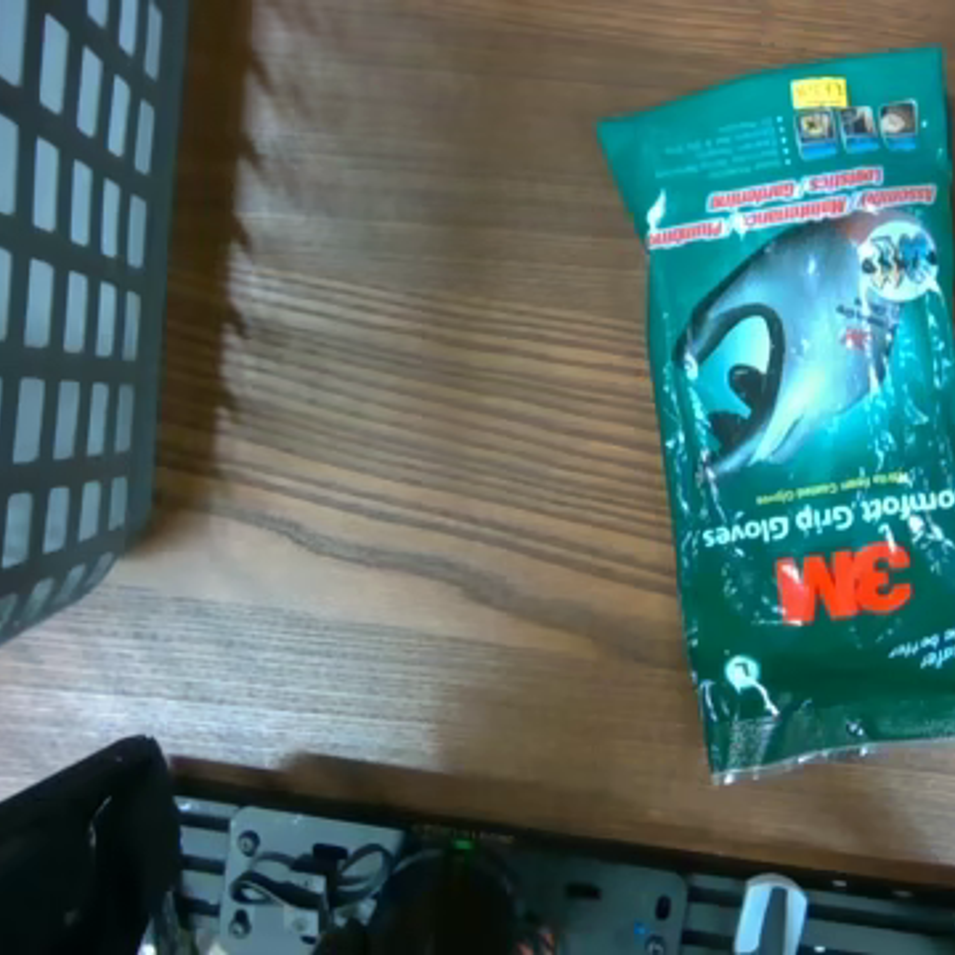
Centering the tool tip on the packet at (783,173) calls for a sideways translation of 0.075 meters to the right.
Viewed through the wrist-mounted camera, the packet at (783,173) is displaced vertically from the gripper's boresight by 0.031 meters up.
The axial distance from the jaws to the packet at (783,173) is 0.288 meters.
